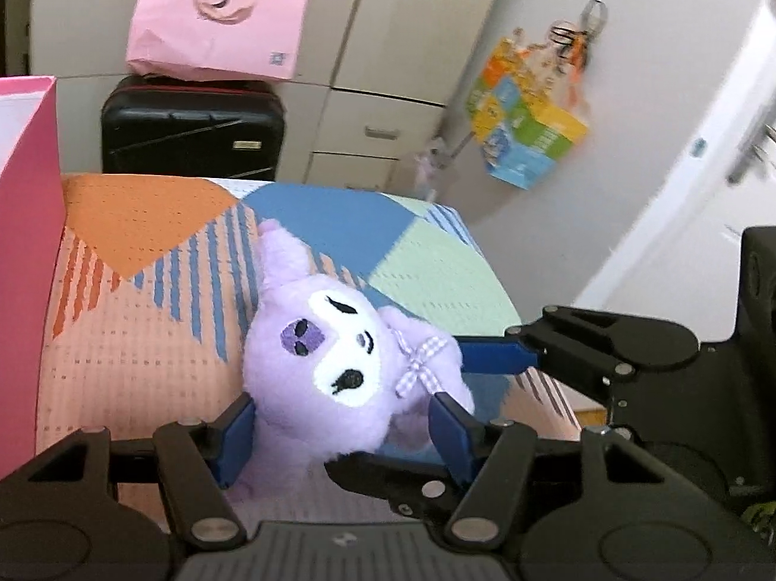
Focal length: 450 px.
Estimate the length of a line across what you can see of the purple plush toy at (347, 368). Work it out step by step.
Actual size: about 8.1 cm
Endpoints: (243, 358), (462, 379)
Apparent size = sqrt((462 - 243)^2 + (379 - 358)^2) = 220 px
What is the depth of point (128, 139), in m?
0.674
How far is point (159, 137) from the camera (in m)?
0.690
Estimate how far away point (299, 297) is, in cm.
15.4
